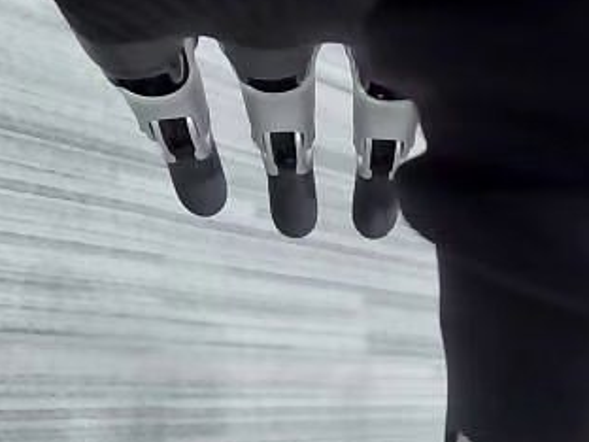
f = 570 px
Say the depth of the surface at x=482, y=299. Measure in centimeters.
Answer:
approximately 6.3cm
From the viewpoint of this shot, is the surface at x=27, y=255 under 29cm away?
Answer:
no
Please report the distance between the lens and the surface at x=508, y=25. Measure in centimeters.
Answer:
approximately 5.6cm
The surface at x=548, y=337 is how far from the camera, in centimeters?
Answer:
approximately 6.0cm
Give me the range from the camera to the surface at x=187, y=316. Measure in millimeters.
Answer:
approximately 657mm
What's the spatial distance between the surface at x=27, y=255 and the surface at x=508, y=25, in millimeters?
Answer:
approximately 617mm
